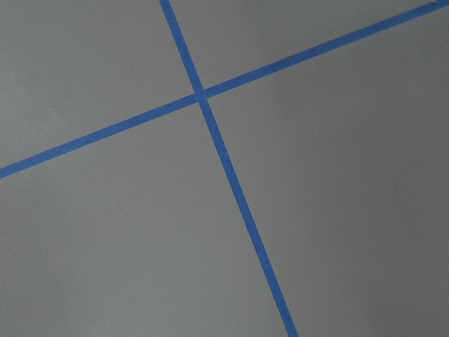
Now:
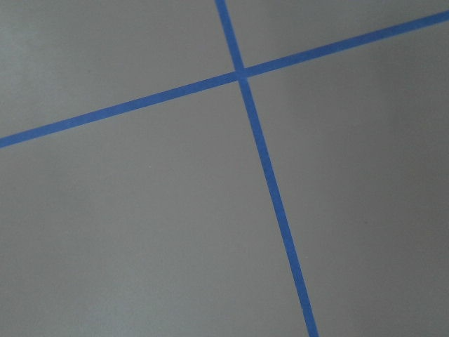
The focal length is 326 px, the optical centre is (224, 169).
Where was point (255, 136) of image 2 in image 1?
[220, 154]
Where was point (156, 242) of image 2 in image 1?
[132, 268]
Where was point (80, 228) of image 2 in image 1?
[56, 262]
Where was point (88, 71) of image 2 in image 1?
[51, 107]
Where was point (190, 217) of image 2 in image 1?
[164, 241]
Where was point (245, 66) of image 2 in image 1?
[204, 87]
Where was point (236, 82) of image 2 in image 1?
[197, 103]
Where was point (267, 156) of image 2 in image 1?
[234, 172]
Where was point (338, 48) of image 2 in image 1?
[292, 61]
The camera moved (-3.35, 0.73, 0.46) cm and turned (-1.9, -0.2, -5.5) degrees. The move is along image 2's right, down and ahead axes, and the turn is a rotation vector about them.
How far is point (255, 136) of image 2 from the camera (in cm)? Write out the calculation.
Same point in image 1: (220, 154)
Lens distortion: small
Corrected for the turn = (220, 154) rotated by (1.9, 0.2, 5.5) degrees = (223, 143)
Shift in x = 223 - 255 = -32 px
Pixels from centre = 223 - 224 = -1 px
Depth = (focal length * move right - pixels from centre * move ahead) / shift = (326 * (-3.35) - (-1) * 0.46) / (-32) = (-1092.1 - (-0.46)) / (-32) = -1091.64 / (-32) = 34.1 cm
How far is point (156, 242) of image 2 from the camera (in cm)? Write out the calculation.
Same point in image 1: (132, 268)
Lens distortion: small
Corrected for the turn = (132, 268) rotated by (1.9, 0.2, 5.5) degrees = (126, 247)
Shift in x = 126 - 156 = -30 px
Pixels from centre = 126 - 224 = -98 px
Depth = (focal length * move right - pixels from centre * move ahead) / shift = (326 * (-3.35) - (-98) * 0.46) / (-30) = (-1092.1 - (-45.08)) / (-30) = -1047.02 / (-30) = 34.9 cm
